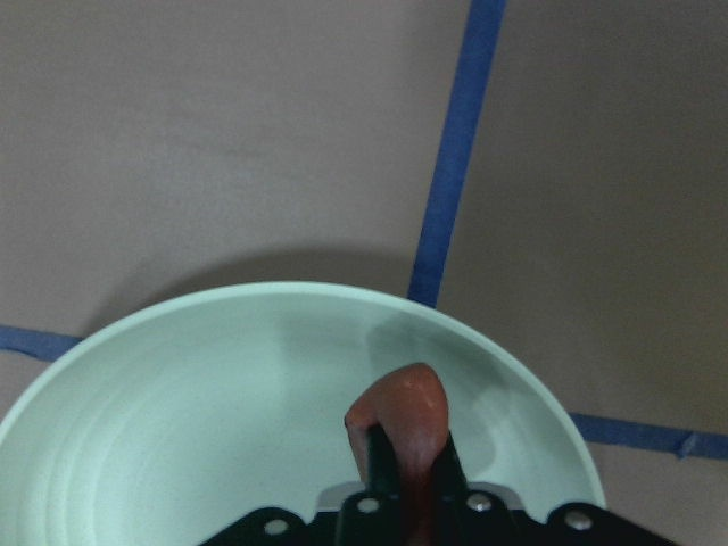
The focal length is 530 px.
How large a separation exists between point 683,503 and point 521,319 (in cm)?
9.9

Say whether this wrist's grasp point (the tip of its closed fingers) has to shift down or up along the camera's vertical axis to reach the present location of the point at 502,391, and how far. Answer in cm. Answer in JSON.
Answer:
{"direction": "up", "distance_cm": 2.2}

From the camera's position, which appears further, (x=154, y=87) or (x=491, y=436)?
(x=491, y=436)

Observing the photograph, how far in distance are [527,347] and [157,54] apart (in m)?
0.14

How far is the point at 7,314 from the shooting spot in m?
0.17

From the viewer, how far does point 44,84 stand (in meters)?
0.15

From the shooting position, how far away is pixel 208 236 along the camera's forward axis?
0.535ft

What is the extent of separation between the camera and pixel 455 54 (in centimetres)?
15.3

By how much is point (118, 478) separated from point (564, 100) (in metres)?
0.18

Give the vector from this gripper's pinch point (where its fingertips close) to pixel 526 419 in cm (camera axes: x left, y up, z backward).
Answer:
(-3.7, 1.3, -0.4)

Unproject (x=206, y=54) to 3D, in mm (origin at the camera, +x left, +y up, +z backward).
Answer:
(46, 63, -150)

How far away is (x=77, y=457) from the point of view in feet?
0.55

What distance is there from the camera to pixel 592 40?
0.504ft

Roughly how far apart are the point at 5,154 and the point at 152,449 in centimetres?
10.1

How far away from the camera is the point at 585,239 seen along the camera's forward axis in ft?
0.55

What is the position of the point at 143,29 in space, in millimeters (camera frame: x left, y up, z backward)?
(63, 69, -148)

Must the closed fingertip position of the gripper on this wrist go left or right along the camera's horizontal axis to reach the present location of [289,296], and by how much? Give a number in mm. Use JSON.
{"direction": "left", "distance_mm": 34}

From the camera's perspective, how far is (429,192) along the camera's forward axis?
0.535ft

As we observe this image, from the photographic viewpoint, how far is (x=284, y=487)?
0.18 metres

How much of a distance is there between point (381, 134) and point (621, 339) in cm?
10.5

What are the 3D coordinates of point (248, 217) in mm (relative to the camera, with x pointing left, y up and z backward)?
(36, 18, -162)

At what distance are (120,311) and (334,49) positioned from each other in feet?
0.34

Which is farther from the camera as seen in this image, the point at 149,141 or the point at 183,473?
the point at 183,473

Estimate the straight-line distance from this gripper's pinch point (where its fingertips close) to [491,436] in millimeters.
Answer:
32
